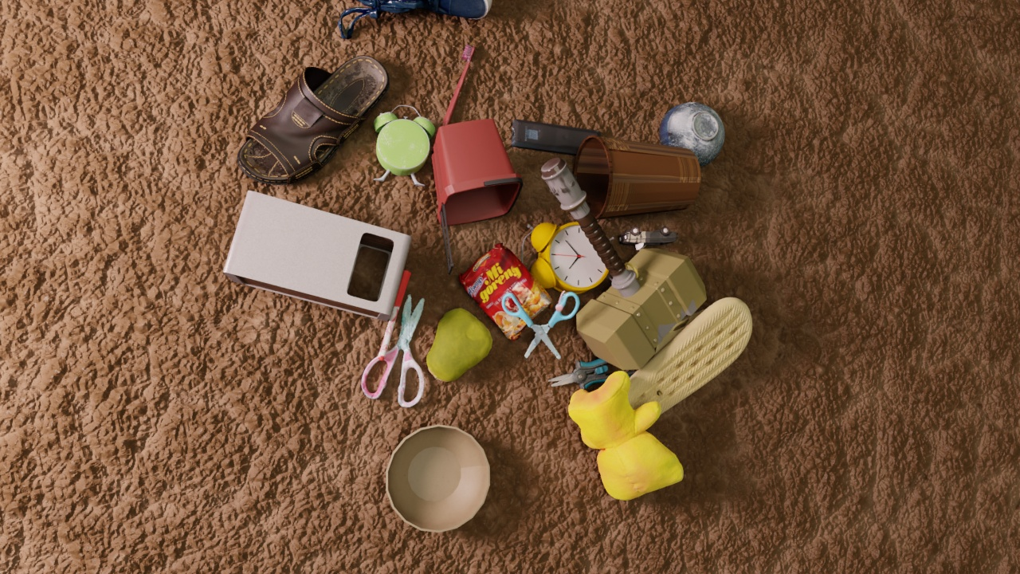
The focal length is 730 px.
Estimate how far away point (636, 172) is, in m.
1.10
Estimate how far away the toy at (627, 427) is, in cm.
110.6
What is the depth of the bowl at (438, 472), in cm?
107.7
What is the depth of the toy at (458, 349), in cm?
110.5
